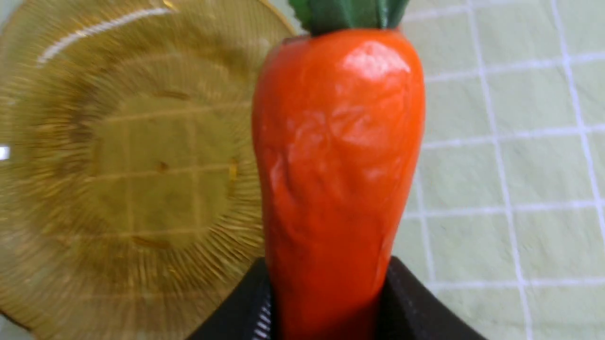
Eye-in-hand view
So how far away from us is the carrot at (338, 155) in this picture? 3.1 inches
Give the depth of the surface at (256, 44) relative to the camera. 10.3 inches
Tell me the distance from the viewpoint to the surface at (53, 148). 11.7 inches
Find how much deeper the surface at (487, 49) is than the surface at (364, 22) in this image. 7.2 inches
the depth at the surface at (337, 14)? 3.0 inches
